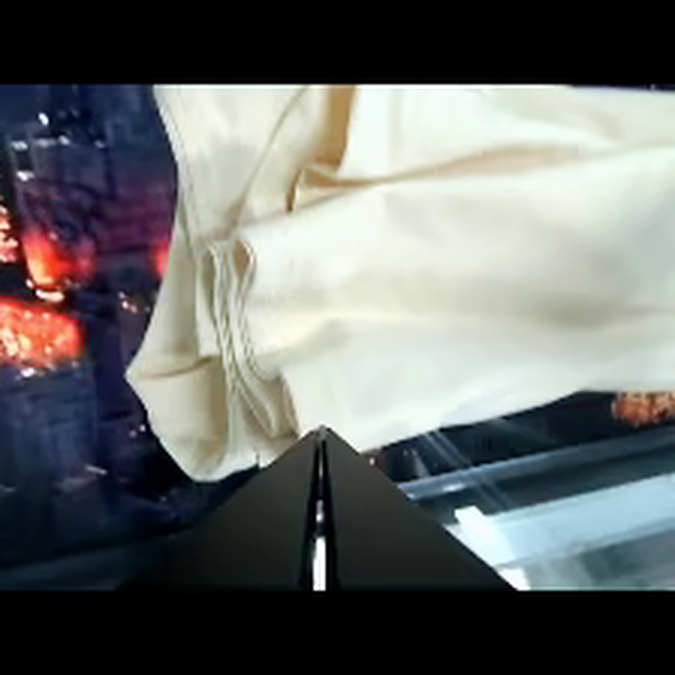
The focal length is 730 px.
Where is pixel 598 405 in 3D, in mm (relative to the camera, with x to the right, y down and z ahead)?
(173, 35, 441)

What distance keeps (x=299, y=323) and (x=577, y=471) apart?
23.7 cm

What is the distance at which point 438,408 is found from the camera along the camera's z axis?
29.6 centimetres

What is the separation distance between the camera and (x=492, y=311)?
0.347 m

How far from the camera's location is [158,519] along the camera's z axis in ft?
1.250

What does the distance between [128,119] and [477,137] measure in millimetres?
155

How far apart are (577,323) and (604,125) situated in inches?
3.78

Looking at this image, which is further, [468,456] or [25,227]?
[468,456]

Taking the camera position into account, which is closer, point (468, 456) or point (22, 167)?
point (22, 167)

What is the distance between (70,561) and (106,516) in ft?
0.097

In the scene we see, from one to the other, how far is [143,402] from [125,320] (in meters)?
0.043

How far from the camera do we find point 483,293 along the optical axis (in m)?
0.340

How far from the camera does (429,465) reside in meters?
0.419

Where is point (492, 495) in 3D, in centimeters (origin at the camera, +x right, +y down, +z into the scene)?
(10.7, 8.8, 43.4)

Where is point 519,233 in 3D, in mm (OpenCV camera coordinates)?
(95, -53, 334)

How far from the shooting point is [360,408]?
283 millimetres

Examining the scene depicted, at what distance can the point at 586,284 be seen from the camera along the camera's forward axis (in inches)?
13.88

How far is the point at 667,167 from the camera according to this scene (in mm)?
347

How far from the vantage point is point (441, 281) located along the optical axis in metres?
0.330

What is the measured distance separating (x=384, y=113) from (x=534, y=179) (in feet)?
0.251
